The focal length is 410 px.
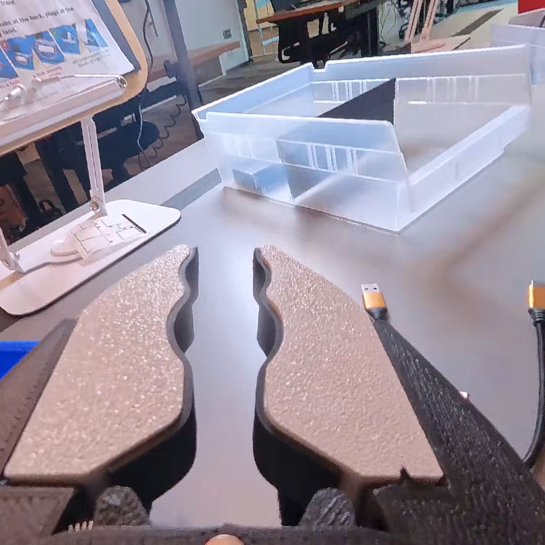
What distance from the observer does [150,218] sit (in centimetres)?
50.9

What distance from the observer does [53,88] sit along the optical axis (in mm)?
386

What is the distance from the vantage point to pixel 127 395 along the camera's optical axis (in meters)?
0.073

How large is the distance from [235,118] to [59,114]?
17.7 centimetres

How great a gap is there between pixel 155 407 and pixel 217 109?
511 mm

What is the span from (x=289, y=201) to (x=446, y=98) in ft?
0.690

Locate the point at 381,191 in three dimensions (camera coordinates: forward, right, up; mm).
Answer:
(369, 90, 69)

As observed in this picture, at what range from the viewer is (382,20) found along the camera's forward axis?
4.661 m

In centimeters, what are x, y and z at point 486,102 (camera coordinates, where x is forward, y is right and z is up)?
(46.8, 22.0, 17.8)

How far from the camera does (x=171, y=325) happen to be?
0.299 feet

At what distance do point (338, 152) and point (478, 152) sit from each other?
137mm

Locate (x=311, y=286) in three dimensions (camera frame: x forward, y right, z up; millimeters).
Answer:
(107, 9, -4)

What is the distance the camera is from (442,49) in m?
1.161

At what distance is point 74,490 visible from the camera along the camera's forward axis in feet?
0.191

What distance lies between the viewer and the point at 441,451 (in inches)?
2.77

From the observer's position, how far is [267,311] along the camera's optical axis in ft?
0.326
